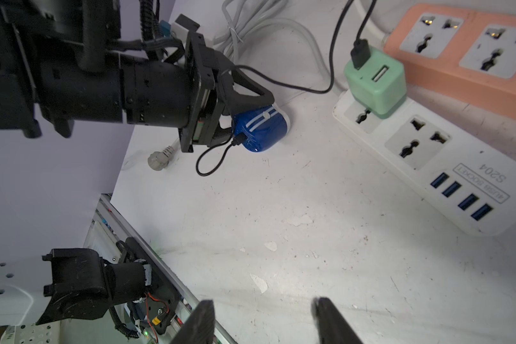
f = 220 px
Aim at the white power strip at (480, 188) image vertical direction: up
the white power strip at (480, 188) L/R of the gripper: right
the white power strip at (480, 188) along-axis offset from the fingertips: 8 centimetres
